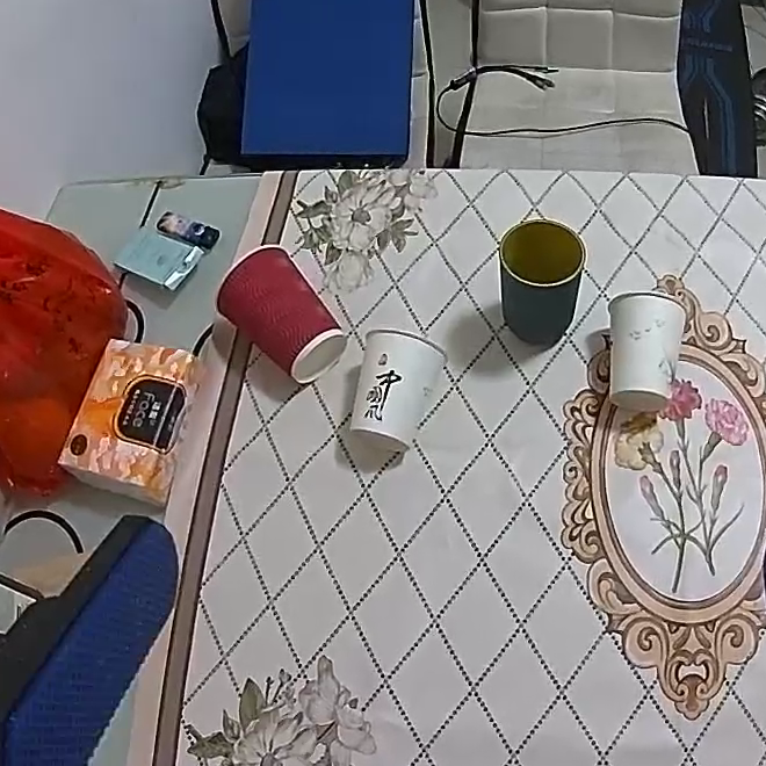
Moving the red cup seen at x=267, y=300 which way, left or right, would make it less off-centre in the picture?
1. left
2. right

2

If you reflected this image in a mirror held along its side edge, would the reflection show the red cup seen at x=267, y=300 to the right or left of the dark green cup seen at x=537, y=258?
1. left
2. right

2

Is the strip of image to the left of the orange tissue box seen at x=125, y=435 narrower than the strip to its right?
1. no
2. yes

2

